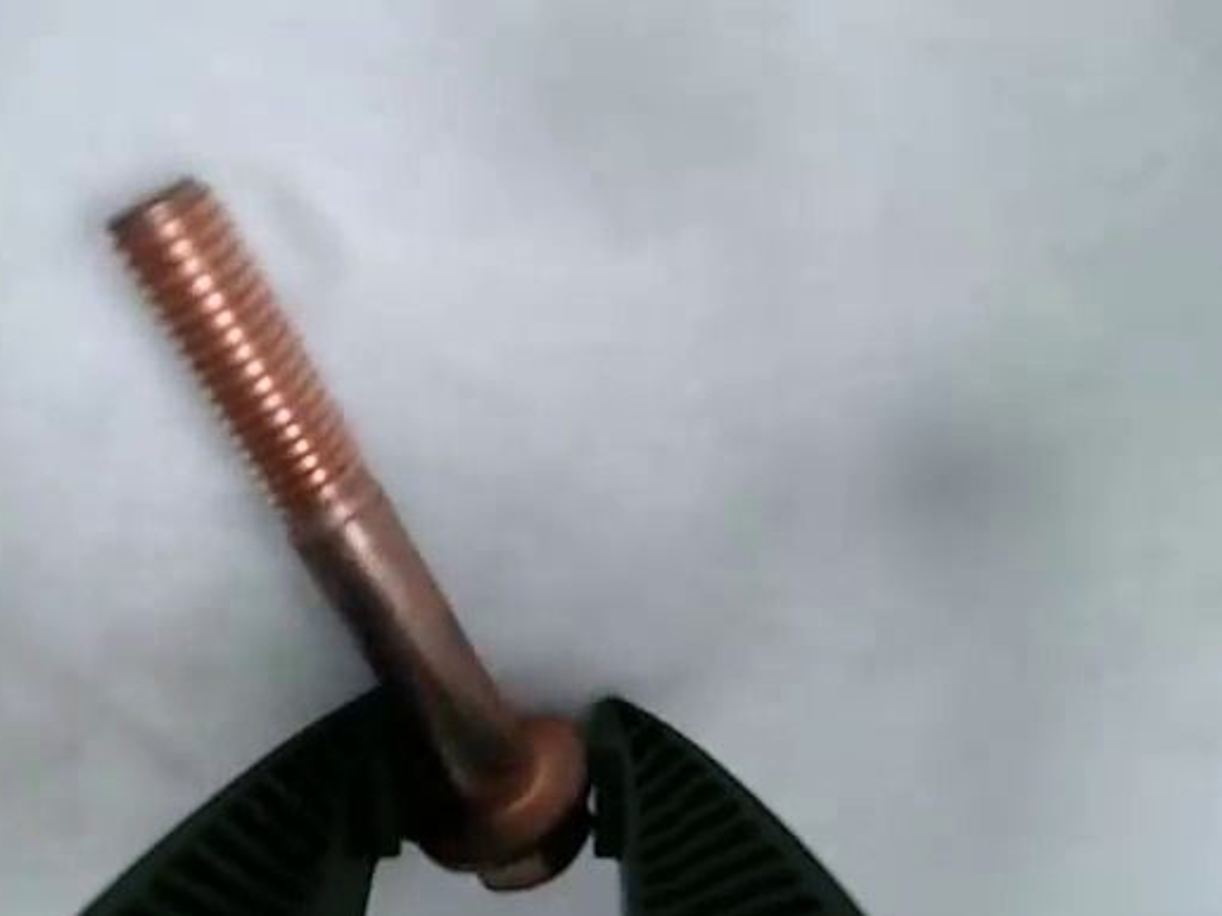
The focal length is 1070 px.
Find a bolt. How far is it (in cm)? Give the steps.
Pixel: (295, 454)
Edges: (191, 181), (545, 880)
Span in pixels = sqrt((545 - 191)^2 + (880 - 181)^2) = 784 px
True span ≈ 8.5 cm
Distance from the camera = focal length * true span / span in pixels = 1070 * 8.5 / 784 = 11.6 cm
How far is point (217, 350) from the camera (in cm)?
10.4
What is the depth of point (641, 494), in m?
0.124
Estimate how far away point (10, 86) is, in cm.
9.4
